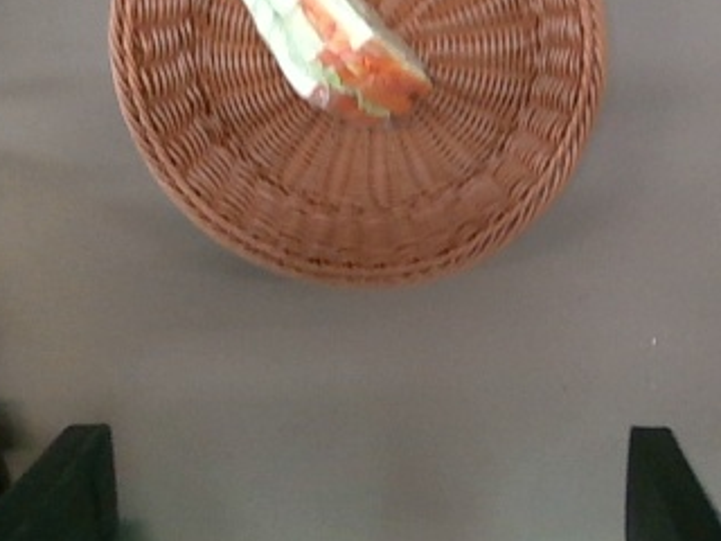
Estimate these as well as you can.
Align with the sandwich @ [325, 28]: left or right? Answer in JSON. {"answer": "left"}
tool tip to the basket @ [167, 125], distance please
(in cm) Answer in JSON. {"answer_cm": 42.0}
What's the approach-axis offset to the sandwich @ [325, 28] from the fingertips, in cm? Answer in JSON. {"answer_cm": 30.5}
